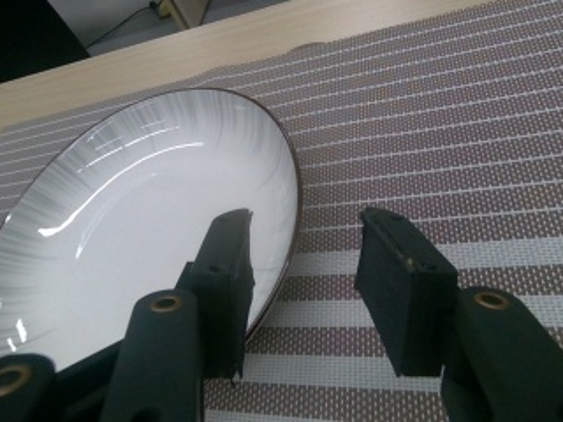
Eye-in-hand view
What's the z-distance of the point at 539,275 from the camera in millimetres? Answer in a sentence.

The camera is separated from the point at 539,275 by 146 millimetres.

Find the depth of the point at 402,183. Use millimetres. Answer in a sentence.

The distance between the lens and the point at 402,183 is 186 millimetres.

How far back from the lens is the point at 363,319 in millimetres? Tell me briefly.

The depth at the point at 363,319 is 158 millimetres.

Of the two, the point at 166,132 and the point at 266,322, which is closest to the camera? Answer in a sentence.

Checking the point at 166,132 against the point at 266,322, the one with less depth is the point at 266,322.

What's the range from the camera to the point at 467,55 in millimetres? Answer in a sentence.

Seen from the camera, the point at 467,55 lies at a depth of 215 millimetres.

